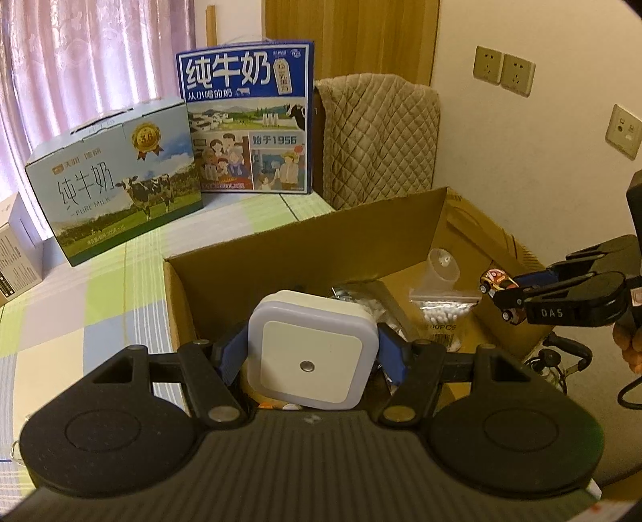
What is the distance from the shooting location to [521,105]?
1.464ft

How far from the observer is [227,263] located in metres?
0.26

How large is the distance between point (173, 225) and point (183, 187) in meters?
0.06

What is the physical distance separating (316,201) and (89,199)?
0.37m

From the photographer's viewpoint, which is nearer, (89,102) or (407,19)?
(407,19)

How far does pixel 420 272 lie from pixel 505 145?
40.3cm

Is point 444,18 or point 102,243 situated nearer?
point 102,243

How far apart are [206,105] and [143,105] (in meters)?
0.10

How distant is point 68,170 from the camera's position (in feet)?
0.96

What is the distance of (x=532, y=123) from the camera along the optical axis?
44.3 cm

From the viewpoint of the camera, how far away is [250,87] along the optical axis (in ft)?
1.28

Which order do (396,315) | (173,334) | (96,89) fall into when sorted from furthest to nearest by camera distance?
(96,89) → (396,315) → (173,334)

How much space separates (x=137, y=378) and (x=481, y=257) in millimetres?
343

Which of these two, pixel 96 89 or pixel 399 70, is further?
pixel 96 89

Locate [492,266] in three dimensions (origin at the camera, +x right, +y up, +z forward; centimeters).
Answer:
(20.0, -0.8, 29.6)

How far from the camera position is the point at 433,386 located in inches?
2.80

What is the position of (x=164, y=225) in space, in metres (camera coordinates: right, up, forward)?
(-0.247, 0.056, 0.453)

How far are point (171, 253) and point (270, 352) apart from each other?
1.131ft

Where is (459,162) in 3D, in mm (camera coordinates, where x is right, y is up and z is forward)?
(362, 243, 662)

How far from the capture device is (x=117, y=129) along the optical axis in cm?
31.5

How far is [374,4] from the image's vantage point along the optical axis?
0.44 meters

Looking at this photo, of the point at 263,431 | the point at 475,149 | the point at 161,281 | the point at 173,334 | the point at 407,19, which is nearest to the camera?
the point at 263,431

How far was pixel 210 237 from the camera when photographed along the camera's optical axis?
437mm
